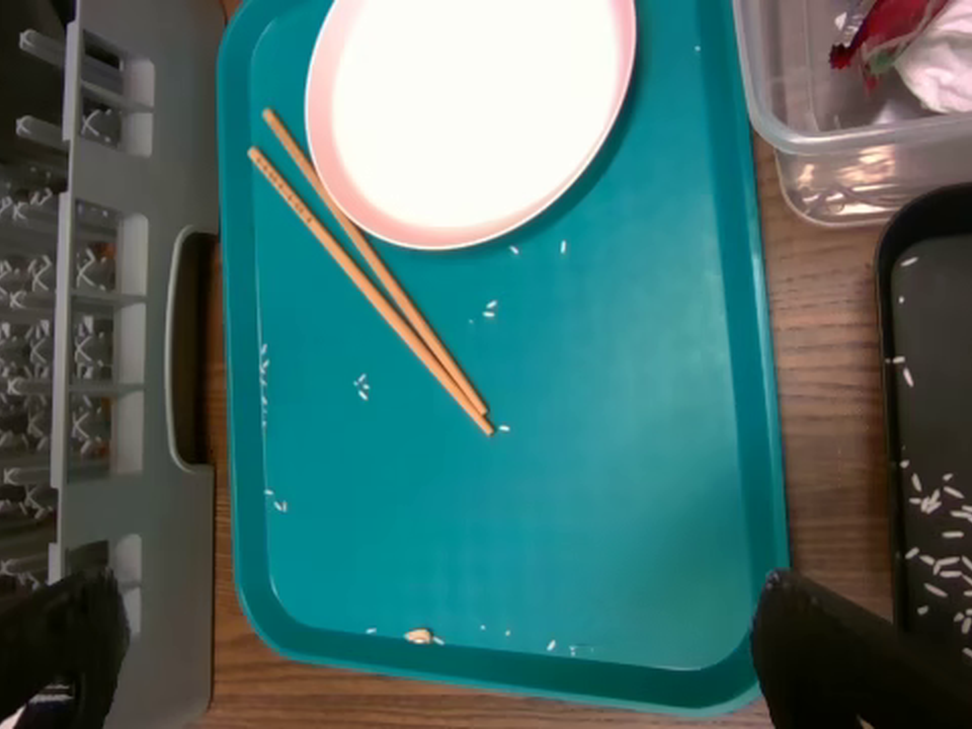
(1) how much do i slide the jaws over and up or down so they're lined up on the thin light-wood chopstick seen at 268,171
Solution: To face the thin light-wood chopstick seen at 268,171 head-on, the hand should translate 108 millimetres left and 9 millimetres up.
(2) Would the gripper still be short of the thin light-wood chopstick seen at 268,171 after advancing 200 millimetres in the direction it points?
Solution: Yes.
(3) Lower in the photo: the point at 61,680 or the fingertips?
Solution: In the photo, the point at 61,680 appears lower than the fingertips.
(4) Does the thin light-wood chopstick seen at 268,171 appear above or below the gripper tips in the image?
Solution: The thin light-wood chopstick seen at 268,171 appears above the gripper tips in the image.
